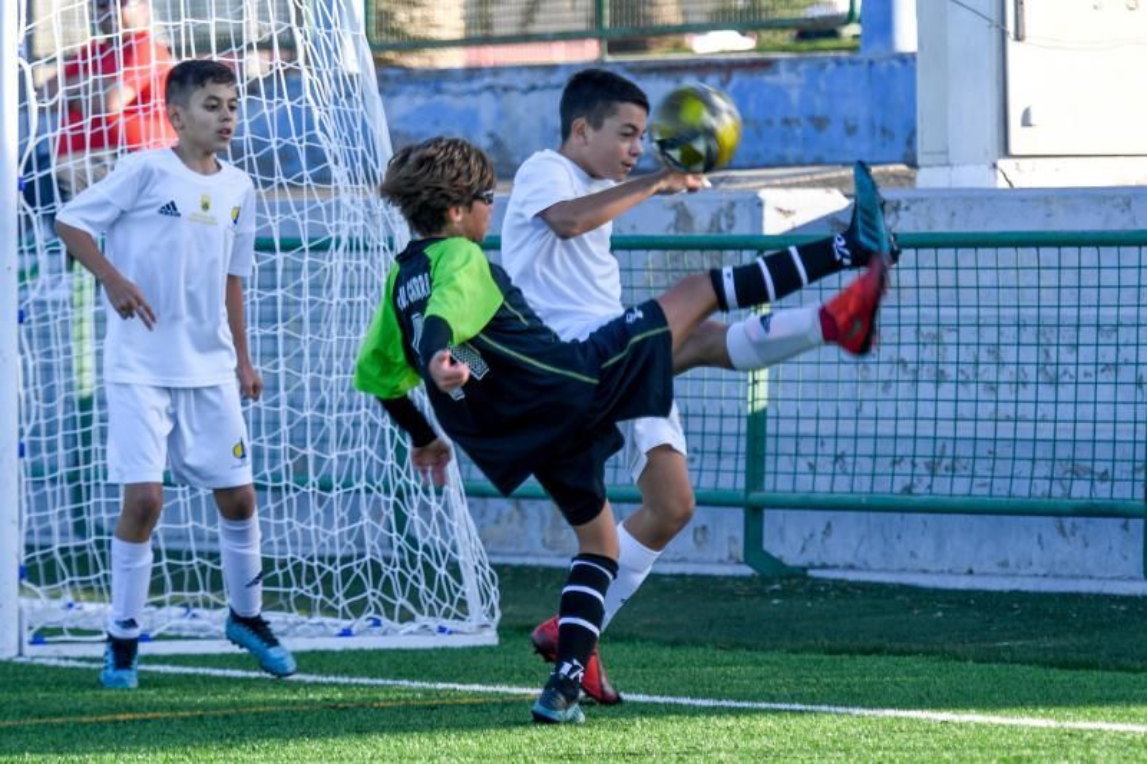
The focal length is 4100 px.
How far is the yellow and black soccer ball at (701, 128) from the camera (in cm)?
1155.5
